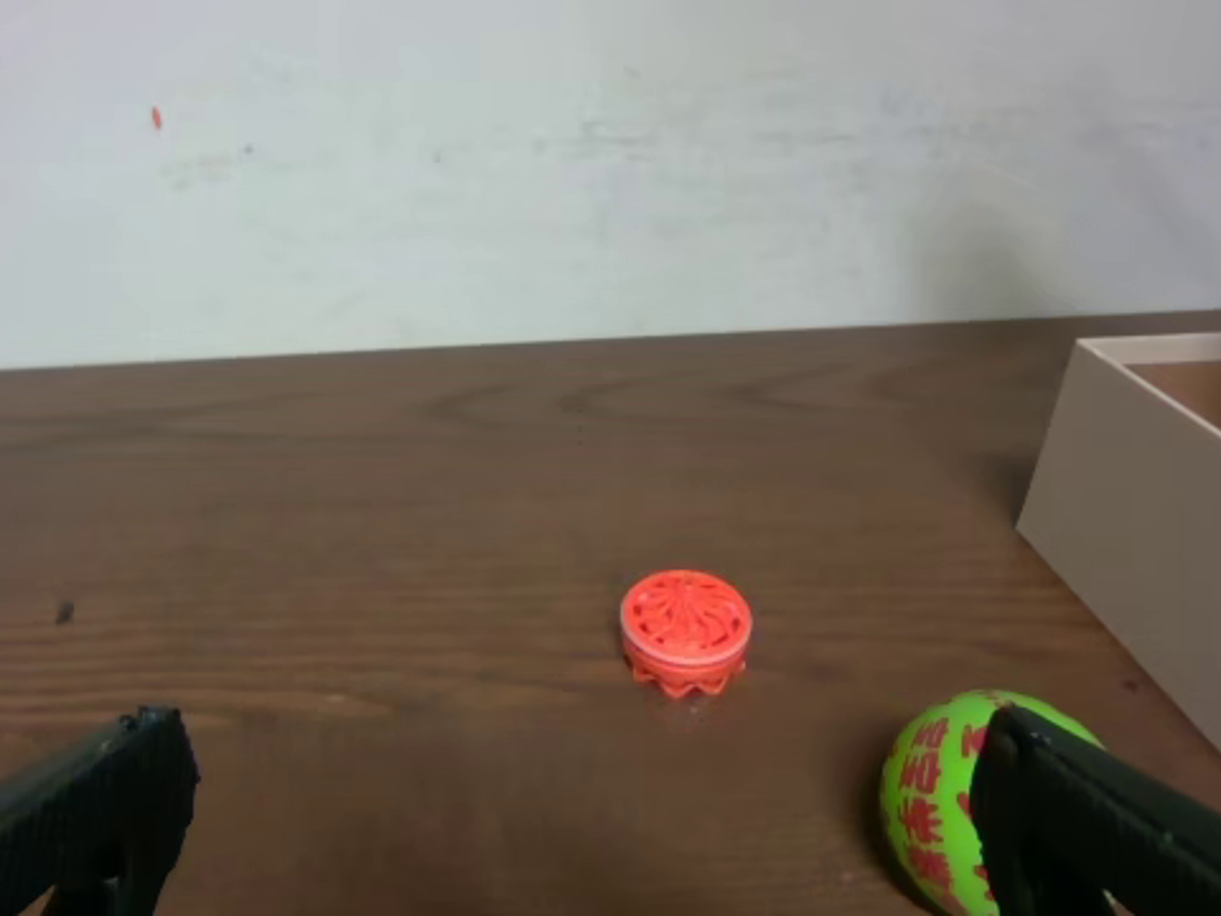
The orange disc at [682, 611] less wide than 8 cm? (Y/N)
Y

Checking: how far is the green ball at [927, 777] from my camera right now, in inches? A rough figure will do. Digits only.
9

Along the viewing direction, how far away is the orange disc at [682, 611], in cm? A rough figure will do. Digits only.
33

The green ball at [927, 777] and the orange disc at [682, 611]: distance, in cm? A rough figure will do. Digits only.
12

